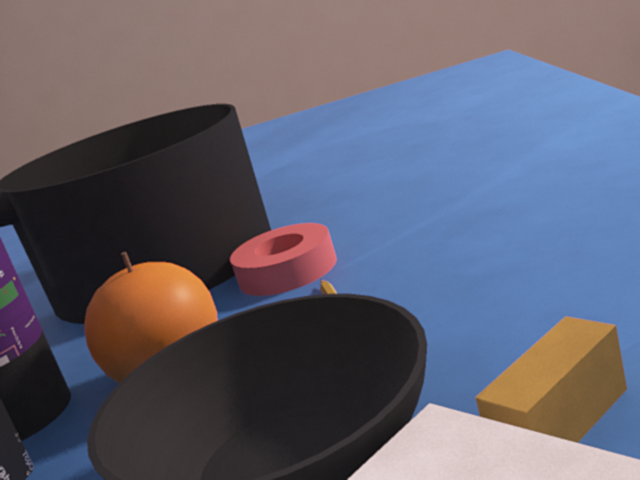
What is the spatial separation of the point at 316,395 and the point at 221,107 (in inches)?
11.86

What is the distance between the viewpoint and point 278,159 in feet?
2.58

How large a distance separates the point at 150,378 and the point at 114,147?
335 millimetres

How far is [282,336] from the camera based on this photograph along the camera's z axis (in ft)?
1.15

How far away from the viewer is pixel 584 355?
10.72 inches

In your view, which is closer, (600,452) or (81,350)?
(600,452)

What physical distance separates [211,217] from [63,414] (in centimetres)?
15.6

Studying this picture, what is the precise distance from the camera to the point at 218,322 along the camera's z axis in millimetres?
351

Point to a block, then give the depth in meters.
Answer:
(560,381), 0.264 meters

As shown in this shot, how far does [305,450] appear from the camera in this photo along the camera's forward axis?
0.31 meters

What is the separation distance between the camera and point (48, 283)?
1.702 ft

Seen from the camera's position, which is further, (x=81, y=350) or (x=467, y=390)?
(x=81, y=350)

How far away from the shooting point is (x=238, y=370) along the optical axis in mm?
348

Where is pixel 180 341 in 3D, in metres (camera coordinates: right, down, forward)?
(-0.061, 0.044, 0.343)

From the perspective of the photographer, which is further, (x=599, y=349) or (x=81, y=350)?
(x=81, y=350)

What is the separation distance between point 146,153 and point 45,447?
30.5 centimetres

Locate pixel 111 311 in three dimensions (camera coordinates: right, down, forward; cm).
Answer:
(-9.8, 3.4, 37.2)

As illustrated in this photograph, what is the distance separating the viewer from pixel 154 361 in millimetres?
334
